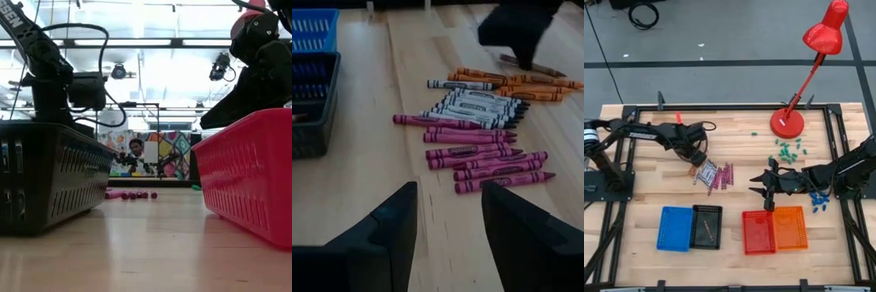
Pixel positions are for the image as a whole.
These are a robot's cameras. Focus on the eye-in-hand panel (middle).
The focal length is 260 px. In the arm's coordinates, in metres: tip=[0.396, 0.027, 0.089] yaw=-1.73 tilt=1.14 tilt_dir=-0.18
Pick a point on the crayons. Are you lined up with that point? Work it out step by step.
Crayons: pixel (478, 130)
Going straight down, the gripper lands at: (436, 275)
Error right in the picture ≈ 0.046 m
Error up in the picture ≈ 0.134 m
Picture right, in the arm's axes = (cos(yaw), sin(yaw)) = (cos(-1.73), sin(-1.73)) = (-0.159, -0.987)
Picture up, in the arm's axes = (-sin(yaw), cos(yaw)) = (0.987, -0.159)
Move = error right * picture right + error up * picture up = 0.046 * (-0.159, -0.987) + 0.134 * (0.987, -0.159) = (0.125, -0.067) m
Goal = tip + move = (0.396, 0.027) + (0.125, -0.067) = (0.521, -0.040) m
Distance to move = sqrt(0.125^2 + (-0.067)^2) = 0.142 m
Lined up (within 0.02 m)? 0.142 >= 0.02, so no
